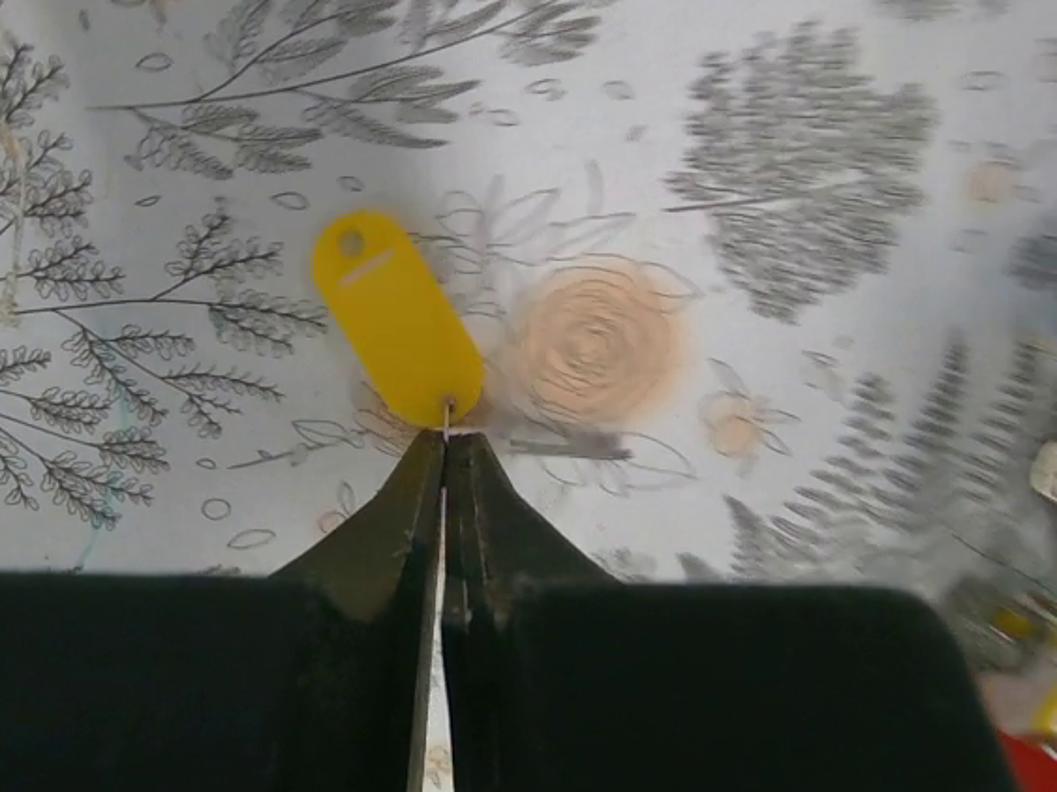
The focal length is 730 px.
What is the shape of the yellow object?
An elongated oval with rounded ends

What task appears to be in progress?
The gripper appears to be picking up or placing a yellow tag.

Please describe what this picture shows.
A dark gripper with pointed jaws is positioned at one end of a flat yellow tag with a hole in it, above a white surface decorated with grey leaf and peach flower drawings.

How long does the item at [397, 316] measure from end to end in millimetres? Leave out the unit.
52

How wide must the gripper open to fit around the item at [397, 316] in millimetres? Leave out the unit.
23

